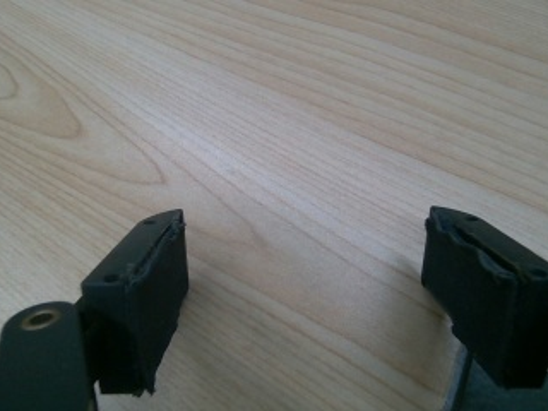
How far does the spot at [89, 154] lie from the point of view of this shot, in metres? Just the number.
0.129
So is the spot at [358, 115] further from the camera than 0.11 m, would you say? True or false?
True.
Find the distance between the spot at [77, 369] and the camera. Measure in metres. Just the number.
0.050
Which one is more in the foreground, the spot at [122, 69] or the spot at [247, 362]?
spot at [247, 362]
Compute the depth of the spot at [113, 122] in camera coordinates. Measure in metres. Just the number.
0.136
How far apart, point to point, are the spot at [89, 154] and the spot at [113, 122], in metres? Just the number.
0.016
